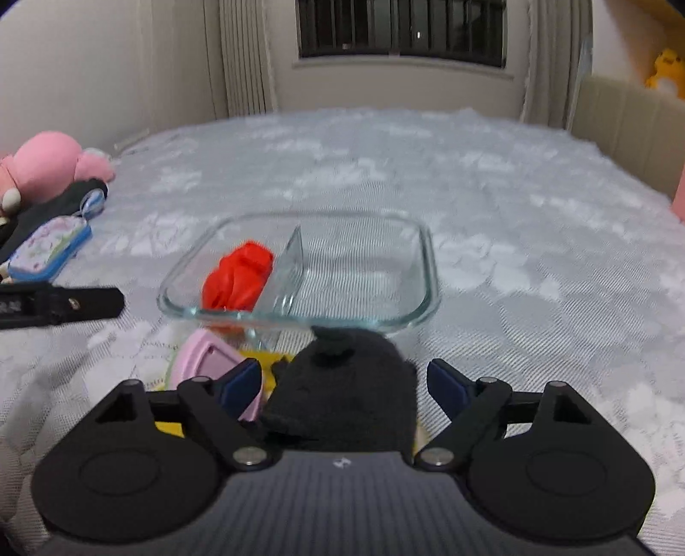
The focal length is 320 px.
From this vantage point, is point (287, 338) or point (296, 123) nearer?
point (287, 338)

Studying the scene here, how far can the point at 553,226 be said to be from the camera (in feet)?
1.18

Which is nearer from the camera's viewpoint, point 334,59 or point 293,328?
point 293,328

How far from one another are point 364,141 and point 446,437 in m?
0.72

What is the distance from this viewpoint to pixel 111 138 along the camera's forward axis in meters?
0.94

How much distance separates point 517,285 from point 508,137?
29.10 inches

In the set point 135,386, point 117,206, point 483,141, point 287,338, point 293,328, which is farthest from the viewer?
point 483,141

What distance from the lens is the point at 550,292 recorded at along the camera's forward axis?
263 millimetres

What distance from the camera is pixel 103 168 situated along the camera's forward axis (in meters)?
0.62

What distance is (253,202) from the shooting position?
0.43 meters

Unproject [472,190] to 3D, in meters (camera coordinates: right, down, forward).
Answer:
(0.199, -0.151, 0.445)

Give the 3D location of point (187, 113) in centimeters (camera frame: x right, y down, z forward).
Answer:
(-88.3, -99.8, 145.4)

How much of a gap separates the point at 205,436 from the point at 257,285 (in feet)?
0.59

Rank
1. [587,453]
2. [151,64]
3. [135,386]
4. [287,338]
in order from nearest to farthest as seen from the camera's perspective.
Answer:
[587,453] → [135,386] → [287,338] → [151,64]

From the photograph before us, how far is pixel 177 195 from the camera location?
487 mm

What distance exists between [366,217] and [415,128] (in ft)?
2.20

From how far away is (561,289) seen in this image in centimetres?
26.4

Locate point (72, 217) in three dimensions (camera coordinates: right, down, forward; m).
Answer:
(-0.455, -0.120, 0.383)

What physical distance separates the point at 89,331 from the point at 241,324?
0.20 m

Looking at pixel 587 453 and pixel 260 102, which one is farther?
pixel 260 102

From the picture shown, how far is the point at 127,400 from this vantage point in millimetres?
71

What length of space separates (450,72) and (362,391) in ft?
7.14

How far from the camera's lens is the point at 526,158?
0.60 m
